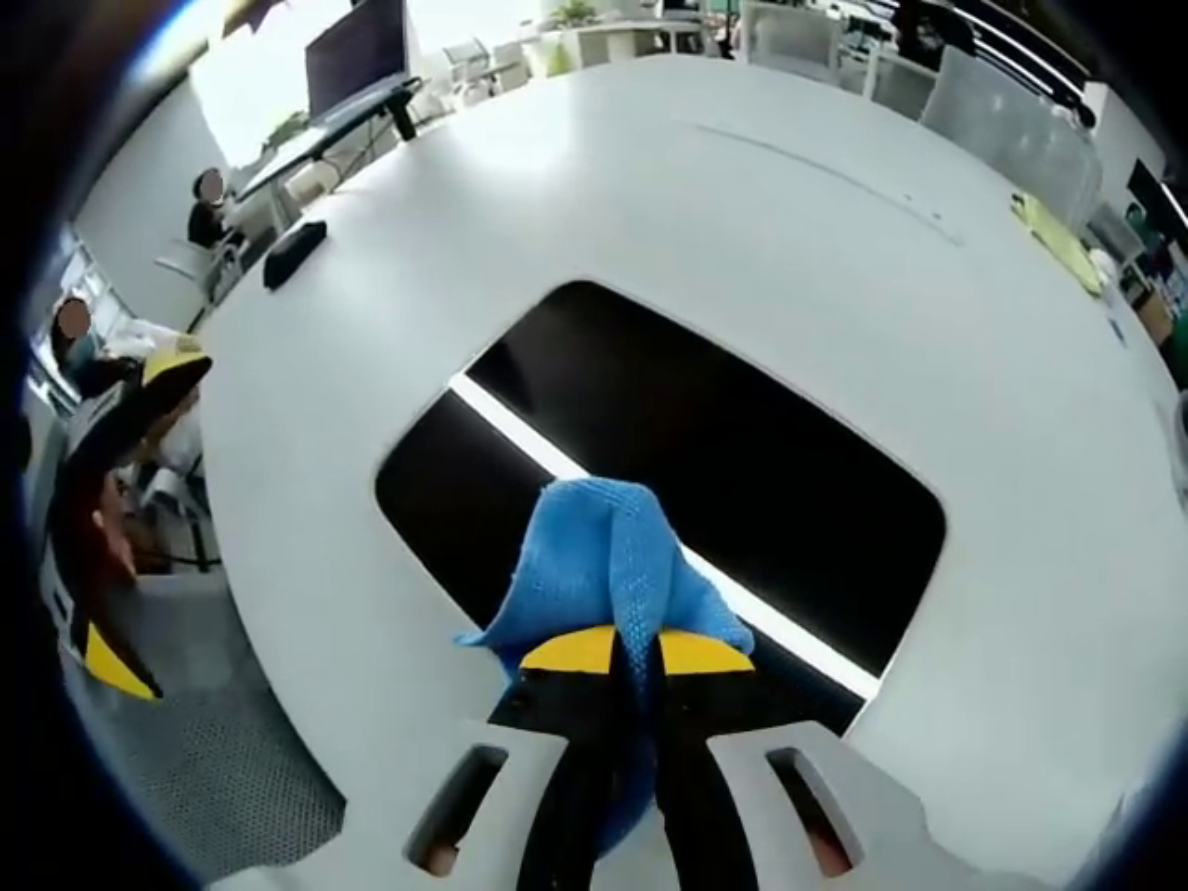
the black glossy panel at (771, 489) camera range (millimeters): 145
